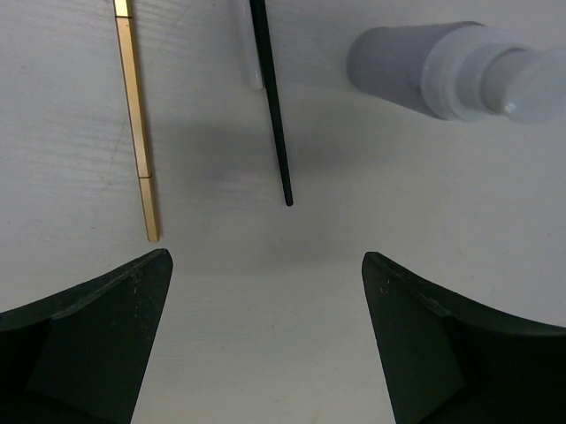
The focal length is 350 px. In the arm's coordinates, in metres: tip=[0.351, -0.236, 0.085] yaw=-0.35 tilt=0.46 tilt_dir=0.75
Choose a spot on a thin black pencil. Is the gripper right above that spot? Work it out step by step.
Thin black pencil: at (274, 99)
Spot straight below the gripper: (248, 201)
Gap right in the picture ≈ 0.015 m
Gap up in the picture ≈ 0.056 m
Picture right, in the arm's axes = (cos(yaw), sin(yaw)) = (cos(-0.35), sin(-0.35)) = (0.939, -0.343)
Picture up, in the arm's axes = (-sin(yaw), cos(yaw)) = (0.343, 0.939)
Move = gap right * picture right + gap up * picture up = 0.015 * (0.939, -0.343) + 0.056 * (0.343, 0.939) = (0.033, 0.047) m
Target = tip + move = (0.351, -0.236) + (0.033, 0.047) = (0.384, -0.189) m
Distance to move = sqrt(0.033^2 + 0.047^2) = 0.057 m
Lined up (within 0.02 m)? 0.057 >= 0.02, so no
